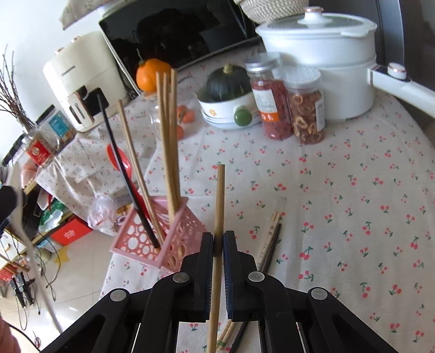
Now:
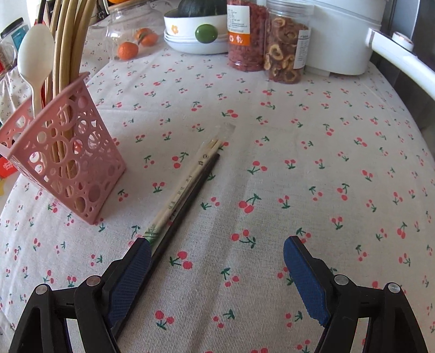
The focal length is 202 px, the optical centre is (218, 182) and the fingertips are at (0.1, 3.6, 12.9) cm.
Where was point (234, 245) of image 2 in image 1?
[301, 281]
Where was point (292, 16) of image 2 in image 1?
[306, 91]
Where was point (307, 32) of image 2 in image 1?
[321, 101]
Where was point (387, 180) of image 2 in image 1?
[401, 206]
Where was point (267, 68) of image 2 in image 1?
[297, 135]
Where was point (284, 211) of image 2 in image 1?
[328, 253]
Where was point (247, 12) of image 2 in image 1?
[271, 95]
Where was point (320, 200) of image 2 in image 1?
[351, 239]
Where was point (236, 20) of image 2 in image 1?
[264, 102]
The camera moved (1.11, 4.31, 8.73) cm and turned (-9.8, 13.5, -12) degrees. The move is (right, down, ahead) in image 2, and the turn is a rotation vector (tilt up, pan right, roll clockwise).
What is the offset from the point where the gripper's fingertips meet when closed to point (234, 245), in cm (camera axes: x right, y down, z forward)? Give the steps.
Same point in image 1: (301, 281)
Lens distortion: too large to triangulate
Estimated depth ≈ 13.5 cm
Right of the camera = (x - centre x) · depth / focal length = (234 - 218) · 13.5 / 202 = 1.1 cm
Down from the camera = (y - centre y) · depth / focal length = (245 - 182) · 13.5 / 202 = 4.2 cm
From the fingertips = (right, down, depth) - fingertips = (1.1, 4.2, 13.5) - (0.1, 3.6, 12.9) = (1.0, 0.6, 0.6) cm
Between the fingers? yes
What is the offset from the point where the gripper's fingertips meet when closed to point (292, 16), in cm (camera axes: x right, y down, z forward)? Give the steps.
Same point in image 1: (306, 91)
Lens distortion: too large to triangulate
Estimated depth ≈ 16.0 cm
Right of the camera ≈ 8.5 cm
Down from the camera ≈ -19.0 cm
From the fingertips = (right, down, depth) - fingertips = (8.5, -19.0, 16.0) - (0.1, 3.6, 12.9) = (8.4, -22.6, 3.1) cm
Between the fingers? no
